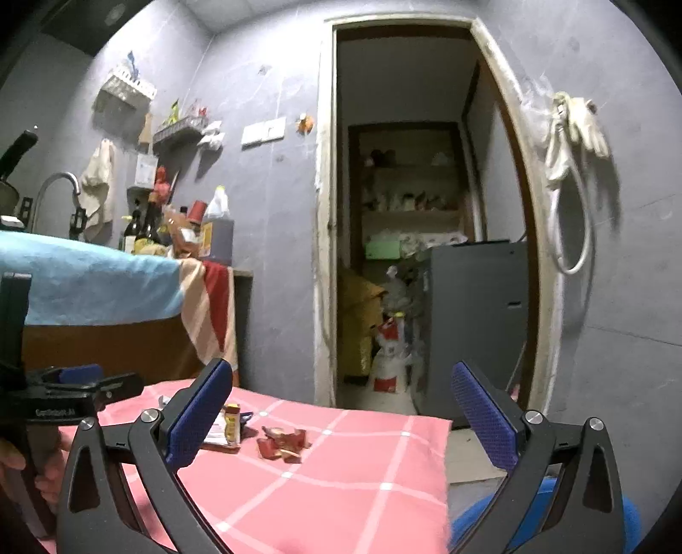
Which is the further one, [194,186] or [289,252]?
[194,186]

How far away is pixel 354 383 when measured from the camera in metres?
1.701

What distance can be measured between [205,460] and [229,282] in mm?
499

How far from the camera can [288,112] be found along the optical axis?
0.789 meters

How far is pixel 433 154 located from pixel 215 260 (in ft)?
6.495

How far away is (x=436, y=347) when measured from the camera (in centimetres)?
101.8

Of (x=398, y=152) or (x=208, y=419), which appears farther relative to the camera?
(x=398, y=152)

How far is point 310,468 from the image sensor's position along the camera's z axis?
23.0 cm

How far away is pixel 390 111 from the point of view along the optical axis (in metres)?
1.835

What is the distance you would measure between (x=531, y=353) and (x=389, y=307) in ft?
3.611

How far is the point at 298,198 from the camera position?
776 mm

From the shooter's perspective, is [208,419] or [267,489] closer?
[208,419]

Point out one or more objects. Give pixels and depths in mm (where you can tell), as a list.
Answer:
- cloth (341, 490): 188 mm
- open doorway (418, 255)
- white packet (222, 431): 256 mm
- grey cabinet (473, 315): 993 mm
- red scraps (281, 443): 255 mm

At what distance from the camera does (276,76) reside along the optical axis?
810 millimetres

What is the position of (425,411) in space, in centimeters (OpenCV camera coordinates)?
(38.8, 56.9, 102.9)

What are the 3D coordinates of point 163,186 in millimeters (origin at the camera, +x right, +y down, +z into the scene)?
(-728, -407, 858)

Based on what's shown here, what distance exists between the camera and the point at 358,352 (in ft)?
5.457

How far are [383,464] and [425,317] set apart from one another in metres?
0.991
